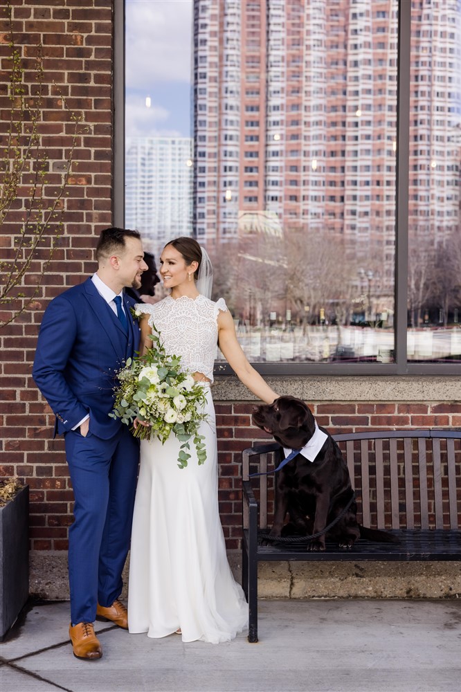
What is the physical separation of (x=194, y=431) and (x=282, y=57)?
601cm

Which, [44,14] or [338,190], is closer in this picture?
[44,14]

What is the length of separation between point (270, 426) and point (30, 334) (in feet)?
5.71

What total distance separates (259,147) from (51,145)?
14.3ft

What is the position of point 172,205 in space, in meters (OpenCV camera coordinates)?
(-0.65, -1.56, 8.17)

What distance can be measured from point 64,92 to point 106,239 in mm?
1307

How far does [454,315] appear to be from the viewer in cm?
731

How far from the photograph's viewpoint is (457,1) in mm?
8266

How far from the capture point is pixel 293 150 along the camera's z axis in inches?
338

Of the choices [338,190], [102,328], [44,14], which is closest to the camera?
[102,328]

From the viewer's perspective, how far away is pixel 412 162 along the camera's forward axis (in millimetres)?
8000

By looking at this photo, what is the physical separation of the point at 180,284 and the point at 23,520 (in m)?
1.69

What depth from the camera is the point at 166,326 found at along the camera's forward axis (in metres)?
4.10

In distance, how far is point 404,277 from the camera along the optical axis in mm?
4980

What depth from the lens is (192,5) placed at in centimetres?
776

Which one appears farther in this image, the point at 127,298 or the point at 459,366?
the point at 459,366

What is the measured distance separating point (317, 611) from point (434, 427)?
139 cm

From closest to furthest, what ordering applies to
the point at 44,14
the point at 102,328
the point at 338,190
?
the point at 102,328, the point at 44,14, the point at 338,190

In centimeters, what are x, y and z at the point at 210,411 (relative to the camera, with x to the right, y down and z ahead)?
(-11, 37, 417)

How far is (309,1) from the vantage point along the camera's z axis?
27.3 feet

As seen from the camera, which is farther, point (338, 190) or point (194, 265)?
point (338, 190)

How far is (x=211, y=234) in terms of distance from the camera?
8508 mm

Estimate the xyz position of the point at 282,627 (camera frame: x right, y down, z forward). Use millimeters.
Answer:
(289, 1581, 4129)
